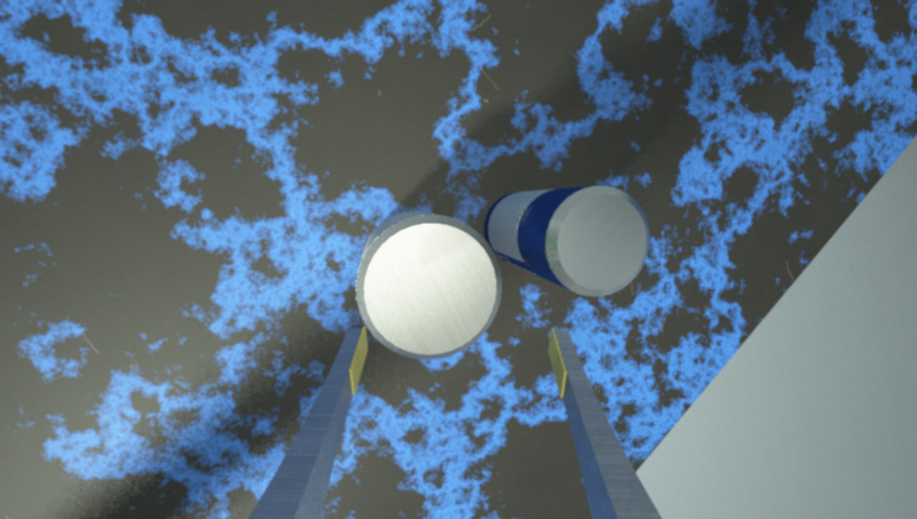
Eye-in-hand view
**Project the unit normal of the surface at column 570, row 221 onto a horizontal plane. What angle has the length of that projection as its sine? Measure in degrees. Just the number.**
1

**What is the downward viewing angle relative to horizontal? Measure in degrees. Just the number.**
78

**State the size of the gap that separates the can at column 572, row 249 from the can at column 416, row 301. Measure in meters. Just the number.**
0.018

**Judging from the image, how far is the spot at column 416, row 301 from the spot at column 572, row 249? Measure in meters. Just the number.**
0.079

